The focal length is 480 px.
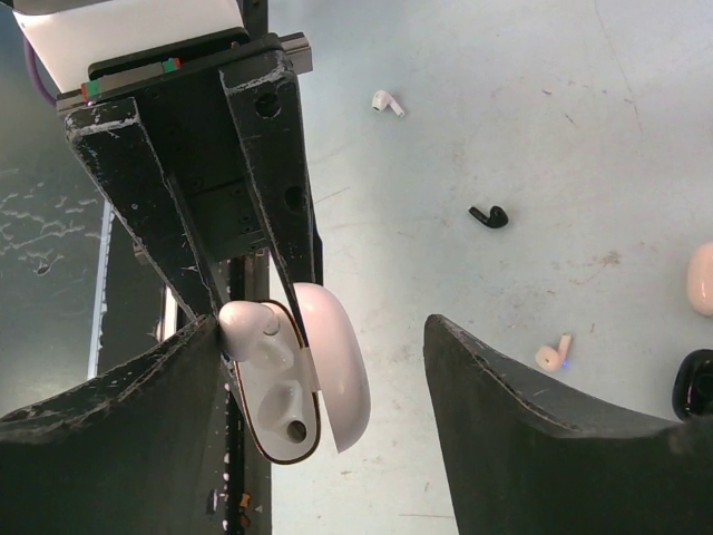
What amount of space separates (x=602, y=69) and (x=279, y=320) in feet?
1.296

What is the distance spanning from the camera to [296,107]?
0.141 m

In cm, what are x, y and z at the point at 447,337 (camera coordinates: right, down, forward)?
(2.2, 1.7, 12.2)

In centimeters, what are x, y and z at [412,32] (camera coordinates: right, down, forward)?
(5.2, -22.1, 45.5)

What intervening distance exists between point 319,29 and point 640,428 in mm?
486

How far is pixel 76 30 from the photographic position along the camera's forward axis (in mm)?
127

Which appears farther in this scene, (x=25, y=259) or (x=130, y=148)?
(x=25, y=259)

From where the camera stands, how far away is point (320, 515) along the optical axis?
343mm

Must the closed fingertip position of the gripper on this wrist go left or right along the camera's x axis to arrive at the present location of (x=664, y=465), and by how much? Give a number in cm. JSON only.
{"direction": "right", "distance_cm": 4.2}

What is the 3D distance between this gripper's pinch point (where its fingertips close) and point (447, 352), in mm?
44

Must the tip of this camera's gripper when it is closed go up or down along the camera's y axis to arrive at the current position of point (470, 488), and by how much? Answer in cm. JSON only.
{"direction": "down", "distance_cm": 2.9}

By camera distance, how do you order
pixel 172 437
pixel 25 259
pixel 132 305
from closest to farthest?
pixel 172 437 < pixel 132 305 < pixel 25 259

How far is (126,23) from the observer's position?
130mm

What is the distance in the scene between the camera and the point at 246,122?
0.138 meters

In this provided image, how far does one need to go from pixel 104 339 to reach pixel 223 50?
0.337m

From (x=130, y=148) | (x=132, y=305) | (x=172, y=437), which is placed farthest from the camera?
(x=132, y=305)

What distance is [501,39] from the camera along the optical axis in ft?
1.439

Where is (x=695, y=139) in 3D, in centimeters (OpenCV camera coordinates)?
(26.2, -9.9, 38.8)

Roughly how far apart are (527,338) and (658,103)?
22.3cm

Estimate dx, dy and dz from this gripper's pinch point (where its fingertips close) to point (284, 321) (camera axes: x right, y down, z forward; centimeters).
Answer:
(-1.2, 0.0, 0.7)

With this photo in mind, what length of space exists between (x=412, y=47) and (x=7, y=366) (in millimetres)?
470

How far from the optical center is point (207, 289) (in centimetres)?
16.1

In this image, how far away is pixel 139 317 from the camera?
402 millimetres

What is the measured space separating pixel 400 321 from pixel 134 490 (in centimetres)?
30.5

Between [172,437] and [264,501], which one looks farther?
[264,501]

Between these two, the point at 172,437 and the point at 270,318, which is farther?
the point at 270,318

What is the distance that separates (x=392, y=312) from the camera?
0.380 meters
